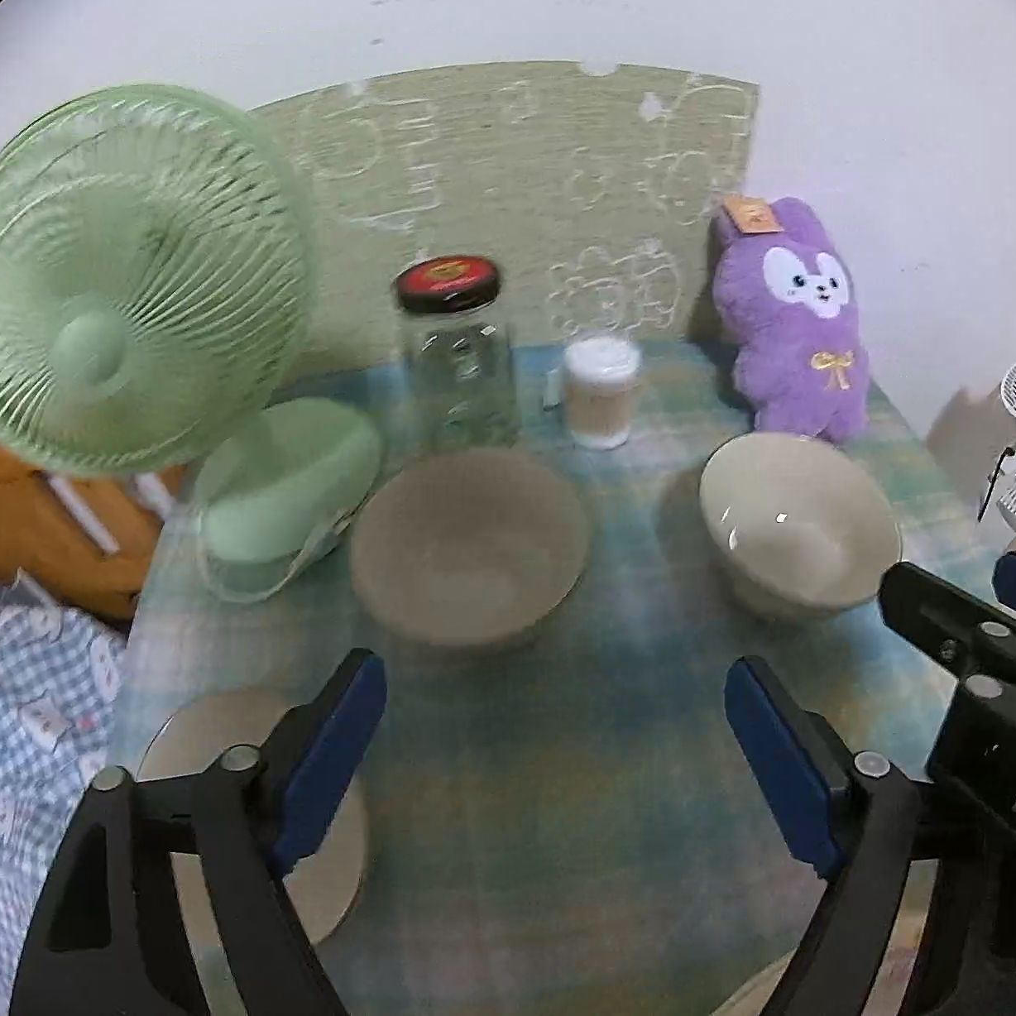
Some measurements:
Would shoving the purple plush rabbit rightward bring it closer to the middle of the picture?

no

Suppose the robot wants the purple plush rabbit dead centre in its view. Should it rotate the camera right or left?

right

